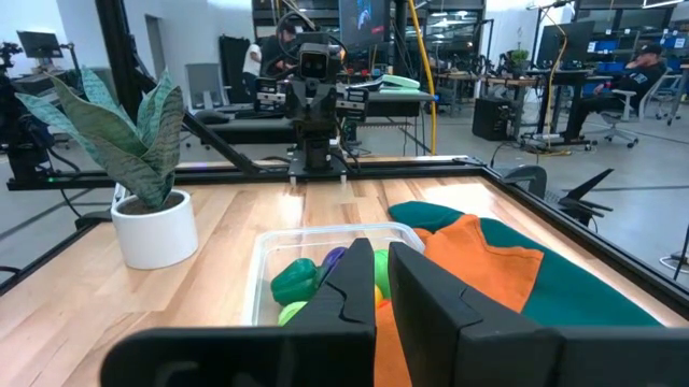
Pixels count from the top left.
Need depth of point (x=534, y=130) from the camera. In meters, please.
4.914 meters
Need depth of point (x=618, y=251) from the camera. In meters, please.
0.440 meters
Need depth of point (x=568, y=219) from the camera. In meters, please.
0.532 meters
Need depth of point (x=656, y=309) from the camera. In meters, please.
0.360 meters
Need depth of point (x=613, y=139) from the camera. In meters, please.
5.063 meters
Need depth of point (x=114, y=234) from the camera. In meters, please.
0.537 meters
